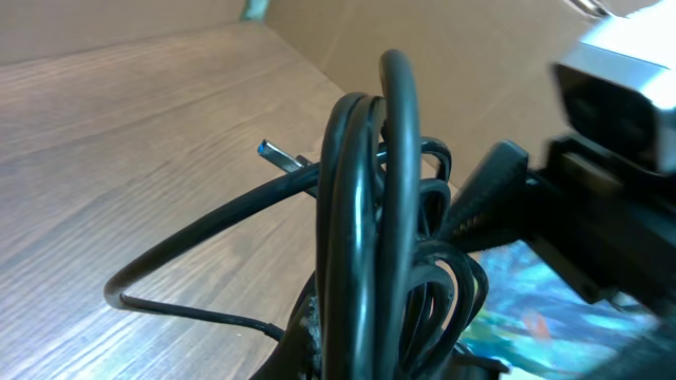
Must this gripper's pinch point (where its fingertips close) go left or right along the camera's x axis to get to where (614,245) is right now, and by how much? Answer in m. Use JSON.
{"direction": "right", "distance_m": 0.123}

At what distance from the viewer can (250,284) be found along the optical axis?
0.476 metres

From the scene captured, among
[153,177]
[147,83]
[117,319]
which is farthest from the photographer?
[147,83]

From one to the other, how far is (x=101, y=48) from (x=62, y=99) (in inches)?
5.85

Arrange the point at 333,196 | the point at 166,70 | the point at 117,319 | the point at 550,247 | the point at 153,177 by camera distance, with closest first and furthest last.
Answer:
the point at 333,196 < the point at 550,247 < the point at 117,319 < the point at 153,177 < the point at 166,70

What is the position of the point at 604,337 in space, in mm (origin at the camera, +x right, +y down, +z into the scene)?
(693, 384, 886)

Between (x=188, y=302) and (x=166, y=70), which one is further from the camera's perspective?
(x=166, y=70)

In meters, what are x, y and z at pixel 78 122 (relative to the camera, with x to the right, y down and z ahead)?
(-0.379, -0.098, 0.494)

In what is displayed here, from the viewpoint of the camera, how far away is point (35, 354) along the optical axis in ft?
1.095

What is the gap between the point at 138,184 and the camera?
0.484 m

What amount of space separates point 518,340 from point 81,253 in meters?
1.127

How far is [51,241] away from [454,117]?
29.45 inches

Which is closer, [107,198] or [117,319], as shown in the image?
[117,319]

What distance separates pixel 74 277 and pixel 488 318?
1058 millimetres

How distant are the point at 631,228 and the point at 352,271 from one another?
14.0 centimetres

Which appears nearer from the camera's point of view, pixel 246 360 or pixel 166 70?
pixel 246 360

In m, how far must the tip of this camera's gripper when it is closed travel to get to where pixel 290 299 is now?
0.419

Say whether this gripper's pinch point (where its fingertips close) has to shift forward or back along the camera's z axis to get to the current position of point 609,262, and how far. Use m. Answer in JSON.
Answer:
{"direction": "forward", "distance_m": 0.064}

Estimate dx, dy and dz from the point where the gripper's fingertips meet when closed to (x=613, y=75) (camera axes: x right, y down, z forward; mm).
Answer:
(91, -72, 17)

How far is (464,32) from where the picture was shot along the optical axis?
68.7 cm

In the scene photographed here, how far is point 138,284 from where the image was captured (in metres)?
0.410

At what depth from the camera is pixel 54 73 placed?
1.715 ft

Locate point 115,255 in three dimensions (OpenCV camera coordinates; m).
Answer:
(-0.274, 0.080, 0.417)

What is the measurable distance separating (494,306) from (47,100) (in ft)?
3.738

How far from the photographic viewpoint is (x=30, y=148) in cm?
44.2

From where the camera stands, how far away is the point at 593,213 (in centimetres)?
15.8

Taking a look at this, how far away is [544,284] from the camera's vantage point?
35.33 inches
